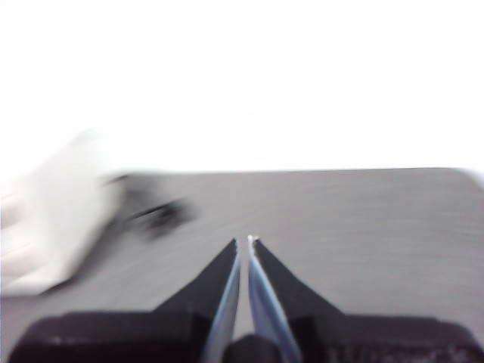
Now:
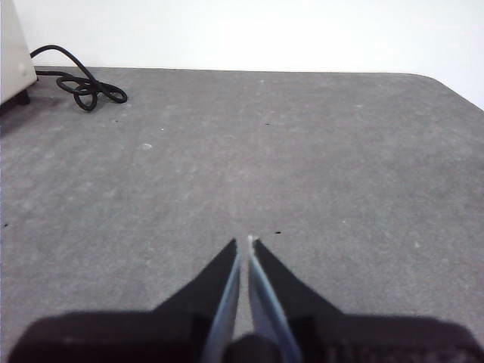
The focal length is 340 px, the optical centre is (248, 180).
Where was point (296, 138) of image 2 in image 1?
[357, 273]
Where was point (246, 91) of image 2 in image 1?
[303, 202]
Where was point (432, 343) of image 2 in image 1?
on the gripper
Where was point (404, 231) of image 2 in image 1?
out of view
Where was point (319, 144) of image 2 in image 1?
[380, 282]
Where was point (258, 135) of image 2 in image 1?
[320, 270]
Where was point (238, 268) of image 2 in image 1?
on the gripper
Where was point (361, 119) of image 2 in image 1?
[418, 244]
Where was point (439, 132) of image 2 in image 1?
out of view
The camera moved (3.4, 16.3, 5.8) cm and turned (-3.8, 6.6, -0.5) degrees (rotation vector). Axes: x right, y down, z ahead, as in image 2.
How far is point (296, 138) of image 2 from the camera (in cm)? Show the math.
In image 1: (357, 273)
Lens distortion: small
With the camera's turn undone = (357, 273) rotated by (3.8, -6.6, 0.5) degrees = (313, 248)
Shift in y = 248 − 138 = 110 px
Pixels from centre = 248 − 180 = 68 px
Depth = (focal length × move down − pixels from centre × move ahead) ÷ shift = (340 × 16.3 − 68 × 5.8) ÷ 110 = (5542 − 394.4) ÷ 110 = 5147.6 ÷ 110 = 46.8 cm
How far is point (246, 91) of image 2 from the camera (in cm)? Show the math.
In image 1: (303, 202)
Lens distortion: small
With the camera's turn undone = (303, 202) rotated by (3.8, -6.6, 0.5) degrees = (263, 180)
Shift in y = 180 − 91 = 89 px
Pixels from centre = 180 − 180 = 0 px
Depth = (focal length × move down − pixels from centre × move ahead) ÷ shift = (340 × 16.3 − 0 × 5.8) ÷ 89 = (5542 − 0) ÷ 89 = 5542 ÷ 89 = 62.3 cm
